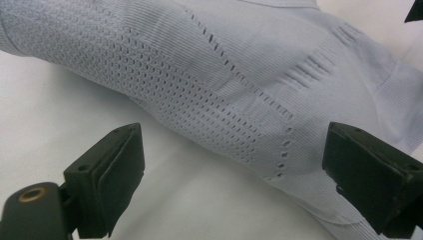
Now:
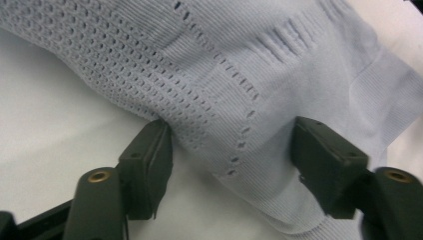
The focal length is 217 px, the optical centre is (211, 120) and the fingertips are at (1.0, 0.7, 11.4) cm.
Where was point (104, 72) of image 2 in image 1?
[174, 110]
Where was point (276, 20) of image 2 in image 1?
[298, 59]
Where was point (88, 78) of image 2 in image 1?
[161, 115]
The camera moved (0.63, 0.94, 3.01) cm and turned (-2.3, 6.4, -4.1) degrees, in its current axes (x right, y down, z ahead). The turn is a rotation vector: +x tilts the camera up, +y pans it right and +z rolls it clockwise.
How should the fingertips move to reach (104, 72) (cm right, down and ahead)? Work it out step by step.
In image 1: (174, 110)
Lens distortion: small
Without the rotation = (174, 110) rotated by (2.3, -6.4, 4.1) degrees = (149, 97)
Disparity in x = 149 − 104 = 45 px
Pixels from centre = 149 − 211 = -62 px
Depth = (focal length × move right − pixels from centre × move ahead) ÷ disparity = (217 × 0.63 − (-62) × 3.01) ÷ 45 = (136.71 − (-186.62)) ÷ 45 = 323.33 ÷ 45 = 7.2 cm
Right of the camera = (x − centre x) × depth ÷ focal length = (104 − 211) × 7.2 ÷ 217 = -3.6 cm
Down from the camera = (y − centre y) × depth ÷ focal length = (72 − 120) × 7.2 ÷ 217 = -1.6 cm
From the fingertips = (right, down, depth) − fingertips = (-3.6, -1.6, 7.2) − (1.0, 0.7, 11.4) = (-4.6, -2.3, -4.2) cm
Would the fingertips close on that exact spot? no
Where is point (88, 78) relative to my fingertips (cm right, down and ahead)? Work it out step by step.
In image 1: (161, 115)
Lens distortion: small
Without the rotation = (161, 115) rotated by (2.3, -6.4, 4.1) degrees = (135, 101)
Disparity in x = 135 − 88 = 47 px
Pixels from centre = 135 − 211 = -76 px
Depth = (focal length × move right − pixels from centre × move ahead) ÷ disparity = (217 × 0.63 − (-76) × 3.01) ÷ 47 = (136.71 − (-228.76)) ÷ 47 = 365.47 ÷ 47 = 7.8 cm
Right of the camera = (x − centre x) × depth ÷ focal length = (88 − 211) × 7.8 ÷ 217 = -4.4 cm
Down from the camera = (y − centre y) × depth ÷ focal length = (78 − 120) × 7.8 ÷ 217 = -1.5 cm
From the fingertips = (right, down, depth) − fingertips = (-4.4, -1.5, 7.8) − (1.0, 0.7, 11.4) = (-5.4, -2.2, -3.6) cm
Would the fingertips close on that exact spot? no
